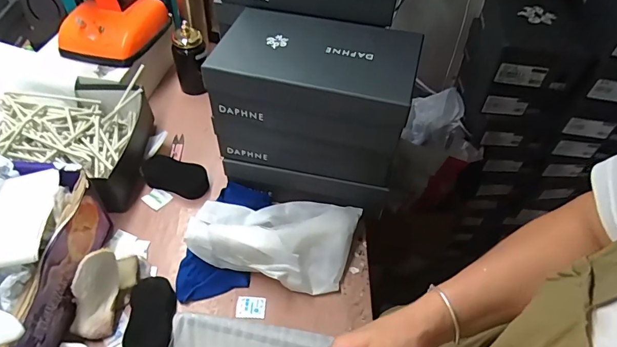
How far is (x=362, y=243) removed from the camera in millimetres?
735

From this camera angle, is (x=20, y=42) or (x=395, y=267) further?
(x=395, y=267)

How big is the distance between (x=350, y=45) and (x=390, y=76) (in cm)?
7.5

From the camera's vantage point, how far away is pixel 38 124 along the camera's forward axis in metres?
0.795

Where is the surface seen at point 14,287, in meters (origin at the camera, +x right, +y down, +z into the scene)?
(-0.372, 0.145, 0.501)

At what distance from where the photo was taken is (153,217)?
75.3 centimetres

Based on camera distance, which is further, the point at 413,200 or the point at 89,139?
the point at 413,200

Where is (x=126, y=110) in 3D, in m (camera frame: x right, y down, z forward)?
(-0.403, -0.140, 0.903)

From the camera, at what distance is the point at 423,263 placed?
143.8 cm

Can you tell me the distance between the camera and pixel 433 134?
1037 millimetres

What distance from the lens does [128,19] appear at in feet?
2.831

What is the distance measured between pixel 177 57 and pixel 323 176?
1.546 ft

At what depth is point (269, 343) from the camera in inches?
21.07

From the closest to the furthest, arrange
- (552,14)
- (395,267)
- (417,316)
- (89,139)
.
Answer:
1. (417,316)
2. (89,139)
3. (552,14)
4. (395,267)

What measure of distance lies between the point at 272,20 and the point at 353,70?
0.167 metres

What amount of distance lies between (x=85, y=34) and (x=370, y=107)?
0.653m

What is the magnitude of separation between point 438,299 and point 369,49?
0.376m

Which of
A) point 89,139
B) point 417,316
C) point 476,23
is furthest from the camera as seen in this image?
point 476,23

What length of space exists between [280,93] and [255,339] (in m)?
0.339

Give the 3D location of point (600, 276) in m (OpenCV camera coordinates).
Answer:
(0.175, 0.062, 0.246)

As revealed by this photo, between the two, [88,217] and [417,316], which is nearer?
[417,316]

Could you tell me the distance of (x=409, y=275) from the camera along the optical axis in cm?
144.3

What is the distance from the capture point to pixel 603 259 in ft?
0.810
